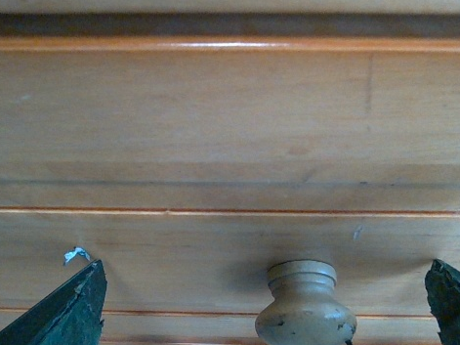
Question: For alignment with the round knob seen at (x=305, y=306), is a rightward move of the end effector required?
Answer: yes

